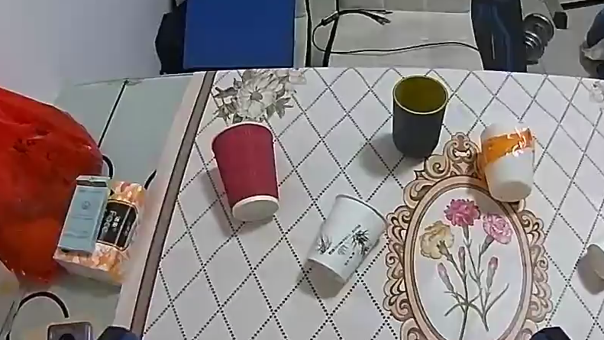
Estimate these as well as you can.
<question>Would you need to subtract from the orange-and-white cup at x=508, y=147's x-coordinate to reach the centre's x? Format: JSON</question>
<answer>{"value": "yes"}</answer>
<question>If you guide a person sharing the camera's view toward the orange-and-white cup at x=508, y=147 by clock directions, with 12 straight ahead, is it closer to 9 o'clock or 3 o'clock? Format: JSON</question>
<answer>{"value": "3 o'clock"}</answer>
